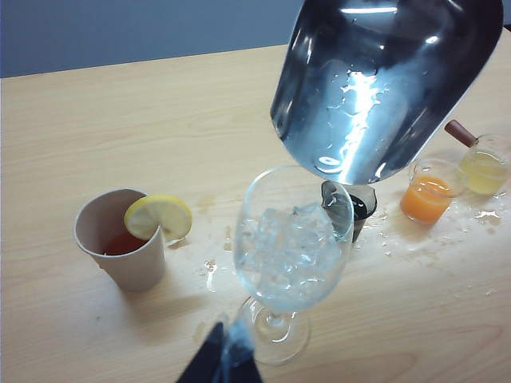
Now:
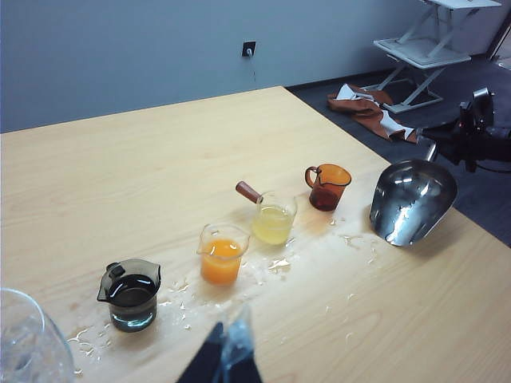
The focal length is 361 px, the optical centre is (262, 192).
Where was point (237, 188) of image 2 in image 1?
[447, 128]
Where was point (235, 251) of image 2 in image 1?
[444, 191]
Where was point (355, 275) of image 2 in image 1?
out of view
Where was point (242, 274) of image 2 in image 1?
[444, 217]
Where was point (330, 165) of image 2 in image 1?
out of view
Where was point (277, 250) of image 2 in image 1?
[483, 201]
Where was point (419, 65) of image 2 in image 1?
out of view
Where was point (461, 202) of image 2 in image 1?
out of view
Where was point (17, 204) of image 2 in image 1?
[236, 116]
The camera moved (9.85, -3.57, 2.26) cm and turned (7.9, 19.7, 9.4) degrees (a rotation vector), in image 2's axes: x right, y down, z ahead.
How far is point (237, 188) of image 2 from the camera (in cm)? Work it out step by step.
Match in image 1: (447, 128)
Lens distortion: small
With the camera's turn undone = (447, 128) rotated by (-7.9, -19.7, -9.4) degrees = (300, 166)
Disparity in x = 300 - 237 = 63 px
Pixels from centre = 300 - 262 = 38 px
Depth = (focal length * move right - pixels from centre * move ahead) / disparity = (361 * 9.85 - 38 * 2.26) / 63 = (3555.85 - 85.88) / 63 = 3469.97 / 63 = 55.1 cm
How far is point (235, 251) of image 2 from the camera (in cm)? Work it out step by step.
Match in image 1: (444, 191)
Lens distortion: small
With the camera's turn undone = (444, 191) rotated by (-7.9, -19.7, -9.4) degrees = (309, 222)
Disparity in x = 309 - 235 = 74 px
Pixels from centre = 309 - 262 = 47 px
Depth = (focal length * move right - pixels from centre * move ahead) / disparity = (361 * 9.85 - 47 * 2.26) / 74 = (3555.85 - 106.22) / 74 = 3449.63 / 74 = 46.6 cm
